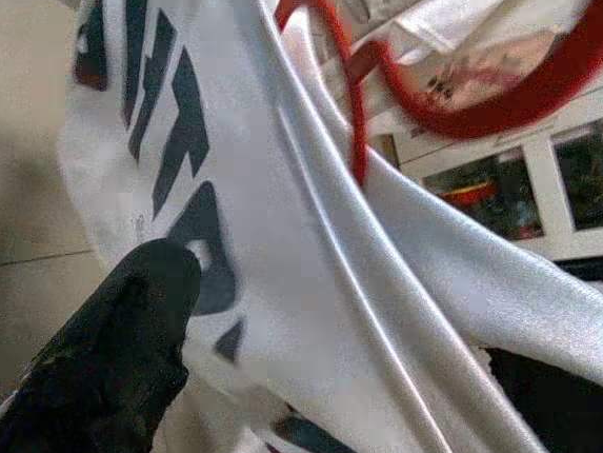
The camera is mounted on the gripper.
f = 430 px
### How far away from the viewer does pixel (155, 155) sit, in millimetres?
Roughly 190 mm

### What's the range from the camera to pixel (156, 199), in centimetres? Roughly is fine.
Roughly 19 cm

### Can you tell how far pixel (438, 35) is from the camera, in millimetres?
Roughly 505 mm

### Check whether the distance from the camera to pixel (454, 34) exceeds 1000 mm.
No

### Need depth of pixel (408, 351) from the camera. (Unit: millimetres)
Roughly 88 mm

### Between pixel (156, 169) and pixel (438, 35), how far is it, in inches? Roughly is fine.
Roughly 17 in

